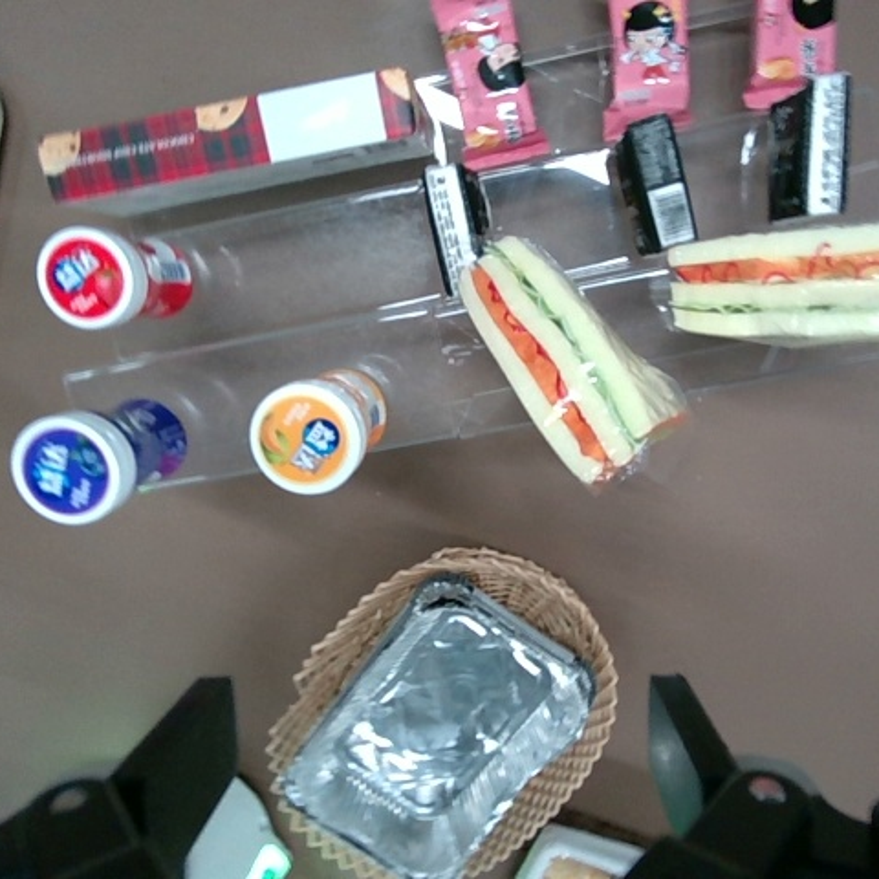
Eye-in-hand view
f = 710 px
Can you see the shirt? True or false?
False

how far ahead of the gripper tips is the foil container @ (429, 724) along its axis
378 mm

